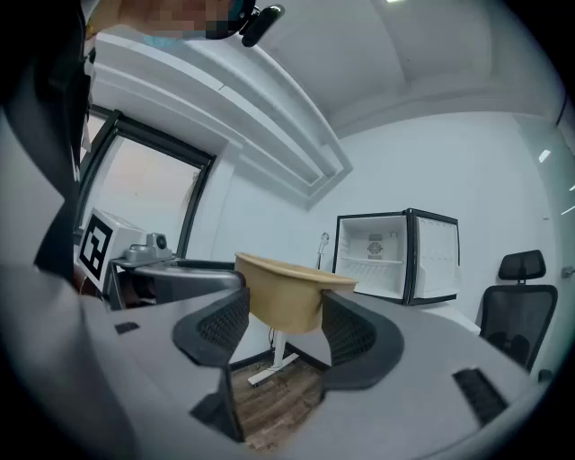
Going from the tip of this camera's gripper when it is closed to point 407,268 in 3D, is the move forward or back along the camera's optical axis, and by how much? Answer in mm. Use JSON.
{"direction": "forward", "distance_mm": 404}

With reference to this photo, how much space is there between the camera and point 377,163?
1095mm

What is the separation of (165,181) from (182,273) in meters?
1.154

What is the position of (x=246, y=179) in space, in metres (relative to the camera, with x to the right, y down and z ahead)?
(-0.330, -0.373, 1.018)

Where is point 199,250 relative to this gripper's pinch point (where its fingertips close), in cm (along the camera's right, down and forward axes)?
(-51.2, 8.7, 59.4)

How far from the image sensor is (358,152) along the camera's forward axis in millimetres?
1258

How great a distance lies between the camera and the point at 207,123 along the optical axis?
2.350 feet

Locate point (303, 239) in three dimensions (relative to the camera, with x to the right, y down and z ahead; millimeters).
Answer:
(160, 142, 1441)

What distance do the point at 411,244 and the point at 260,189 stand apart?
1.093 meters

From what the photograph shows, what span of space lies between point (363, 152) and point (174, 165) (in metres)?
1.753

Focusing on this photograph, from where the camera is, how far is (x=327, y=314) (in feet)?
0.272

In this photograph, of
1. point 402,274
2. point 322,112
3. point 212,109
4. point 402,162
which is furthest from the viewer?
point 322,112

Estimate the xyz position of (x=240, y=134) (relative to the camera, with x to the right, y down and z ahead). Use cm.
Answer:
(-38.9, -74.6, 94.4)

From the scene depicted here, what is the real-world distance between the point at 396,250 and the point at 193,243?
127.7 centimetres

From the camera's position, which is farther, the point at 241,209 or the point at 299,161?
the point at 299,161

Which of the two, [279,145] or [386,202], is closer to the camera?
[386,202]

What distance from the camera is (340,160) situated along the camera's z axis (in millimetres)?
1181

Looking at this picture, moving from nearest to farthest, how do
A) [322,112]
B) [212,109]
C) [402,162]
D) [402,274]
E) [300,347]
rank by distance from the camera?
[402,274] < [212,109] < [402,162] < [300,347] < [322,112]

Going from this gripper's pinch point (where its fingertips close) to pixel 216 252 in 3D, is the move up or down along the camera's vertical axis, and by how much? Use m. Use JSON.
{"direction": "down", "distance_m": 0.122}

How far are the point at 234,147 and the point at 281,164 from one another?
0.535 metres

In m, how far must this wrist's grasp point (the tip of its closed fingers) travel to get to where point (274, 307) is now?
0.016

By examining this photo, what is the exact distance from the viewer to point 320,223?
53.55 inches

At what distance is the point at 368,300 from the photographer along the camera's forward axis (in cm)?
6.8

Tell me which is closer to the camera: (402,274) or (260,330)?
(402,274)

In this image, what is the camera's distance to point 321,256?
1.209 m

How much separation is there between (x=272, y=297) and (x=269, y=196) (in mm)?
1135

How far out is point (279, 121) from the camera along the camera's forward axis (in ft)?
2.806
